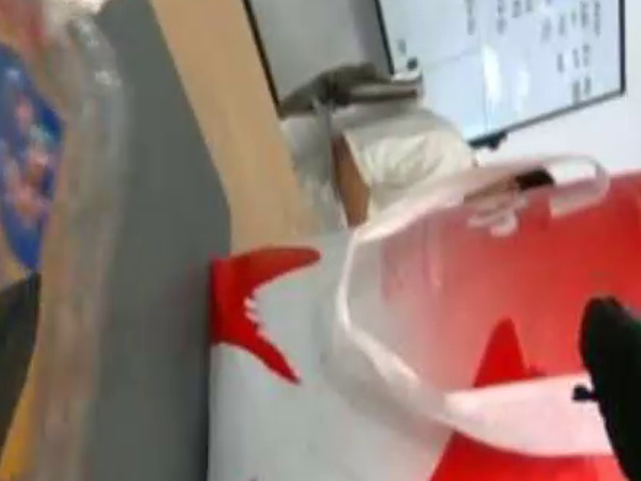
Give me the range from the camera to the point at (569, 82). 331.5 cm
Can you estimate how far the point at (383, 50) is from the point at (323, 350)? 315.9 cm
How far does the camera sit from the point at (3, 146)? 27.8 cm
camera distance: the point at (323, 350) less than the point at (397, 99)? yes
